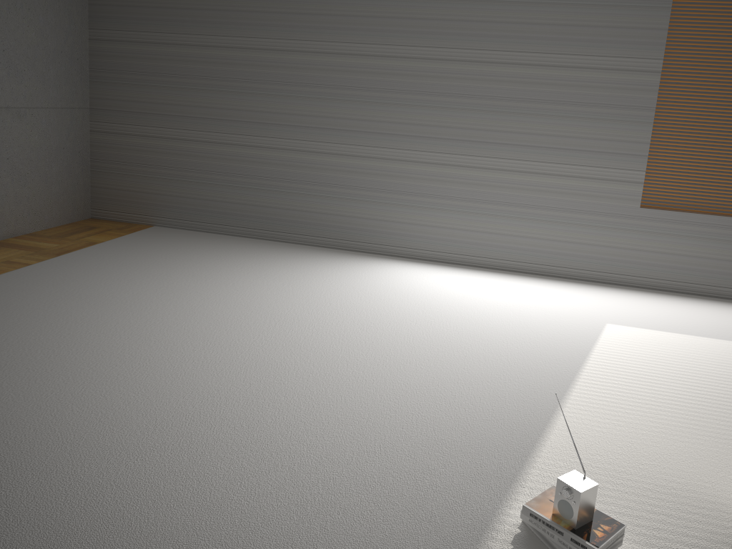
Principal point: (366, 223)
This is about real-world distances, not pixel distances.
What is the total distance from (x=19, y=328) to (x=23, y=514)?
1709mm

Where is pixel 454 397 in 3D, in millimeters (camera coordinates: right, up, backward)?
(422, -831, -3020)

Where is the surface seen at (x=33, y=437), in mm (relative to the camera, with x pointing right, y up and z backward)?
(-1281, -822, -2437)

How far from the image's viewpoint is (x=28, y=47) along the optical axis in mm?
5314

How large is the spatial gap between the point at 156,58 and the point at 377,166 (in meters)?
2.32

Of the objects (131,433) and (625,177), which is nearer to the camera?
(131,433)

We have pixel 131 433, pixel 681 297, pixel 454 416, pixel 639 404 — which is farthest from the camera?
pixel 681 297

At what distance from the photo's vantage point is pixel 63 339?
336cm

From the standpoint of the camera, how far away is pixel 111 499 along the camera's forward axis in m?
2.11

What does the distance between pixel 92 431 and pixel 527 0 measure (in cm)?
435

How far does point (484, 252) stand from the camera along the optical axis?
5.47m

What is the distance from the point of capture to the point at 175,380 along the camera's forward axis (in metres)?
2.99

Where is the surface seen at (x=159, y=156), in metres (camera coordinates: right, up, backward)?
(-1.98, 0.65, -6.05)

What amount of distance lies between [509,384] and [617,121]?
2.77m

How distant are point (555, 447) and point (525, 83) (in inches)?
130

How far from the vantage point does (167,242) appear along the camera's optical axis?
5.59 meters

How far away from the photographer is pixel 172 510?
6.80ft

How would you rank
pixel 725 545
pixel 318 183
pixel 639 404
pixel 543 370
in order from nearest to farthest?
1. pixel 725 545
2. pixel 639 404
3. pixel 543 370
4. pixel 318 183

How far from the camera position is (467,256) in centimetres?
552

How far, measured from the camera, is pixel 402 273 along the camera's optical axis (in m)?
5.14

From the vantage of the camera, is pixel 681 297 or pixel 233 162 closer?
pixel 681 297

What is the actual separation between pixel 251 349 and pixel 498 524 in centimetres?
170

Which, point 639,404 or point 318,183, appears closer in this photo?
point 639,404
